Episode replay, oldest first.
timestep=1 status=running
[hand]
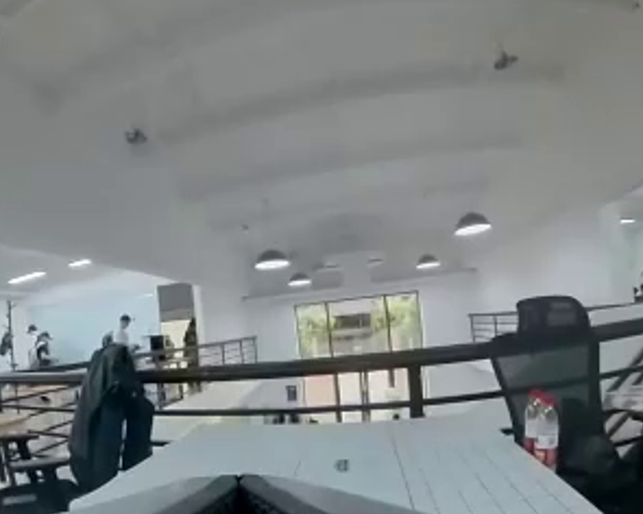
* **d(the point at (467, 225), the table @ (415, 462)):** 4.19 metres.
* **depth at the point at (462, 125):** 4.20 metres.
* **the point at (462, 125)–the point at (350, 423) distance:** 4.16 metres.
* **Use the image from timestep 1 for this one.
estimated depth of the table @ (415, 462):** 0.82 metres.
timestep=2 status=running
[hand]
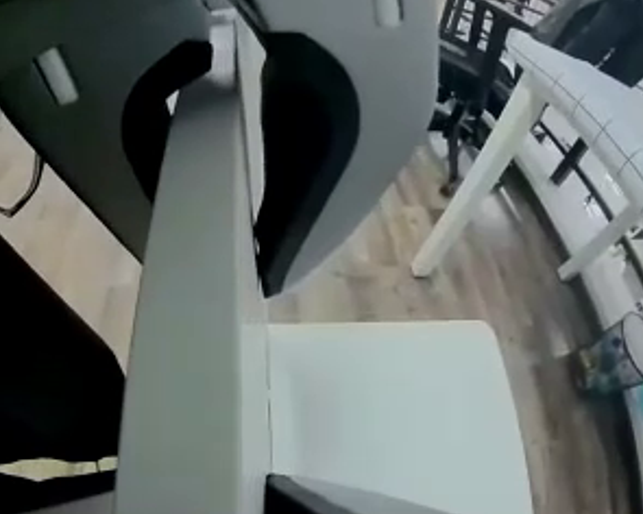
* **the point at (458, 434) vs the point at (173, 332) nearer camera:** The point at (173, 332).
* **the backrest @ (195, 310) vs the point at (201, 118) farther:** The point at (201, 118).
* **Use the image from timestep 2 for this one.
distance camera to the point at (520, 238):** 1.36 metres.
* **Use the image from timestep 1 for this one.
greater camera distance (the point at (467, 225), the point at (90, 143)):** The point at (467, 225).
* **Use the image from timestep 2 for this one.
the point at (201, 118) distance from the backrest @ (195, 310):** 0.06 metres.
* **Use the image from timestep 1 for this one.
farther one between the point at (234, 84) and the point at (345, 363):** The point at (234, 84).
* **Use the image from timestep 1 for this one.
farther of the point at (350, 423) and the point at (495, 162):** The point at (495, 162).
